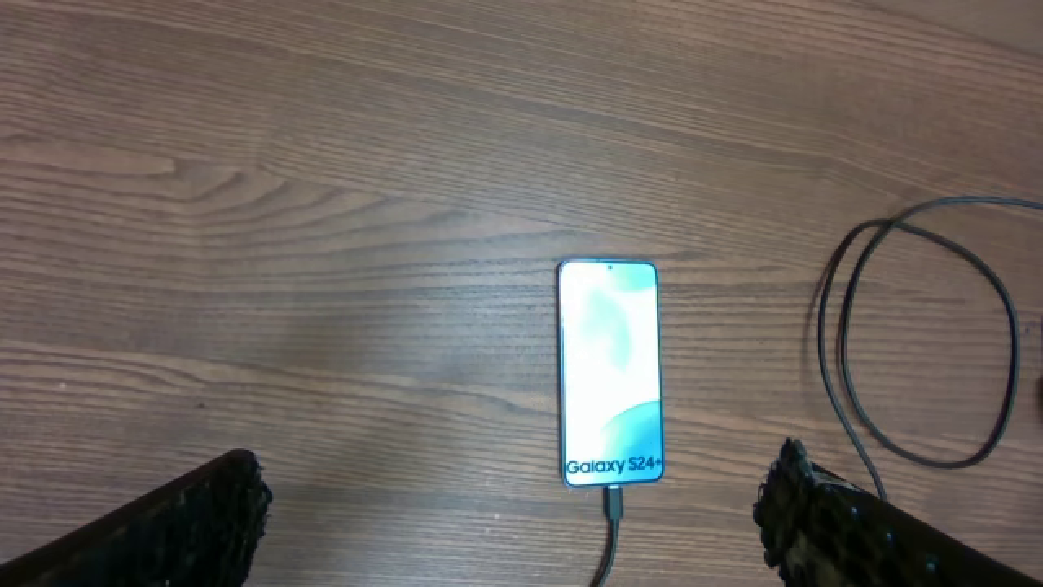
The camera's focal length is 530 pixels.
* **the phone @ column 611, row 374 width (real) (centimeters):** 7.3
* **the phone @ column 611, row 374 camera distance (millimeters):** 374
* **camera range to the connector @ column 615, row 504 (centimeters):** 36.6
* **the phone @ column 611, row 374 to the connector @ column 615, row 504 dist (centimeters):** 9.0
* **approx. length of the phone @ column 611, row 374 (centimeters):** 15.6
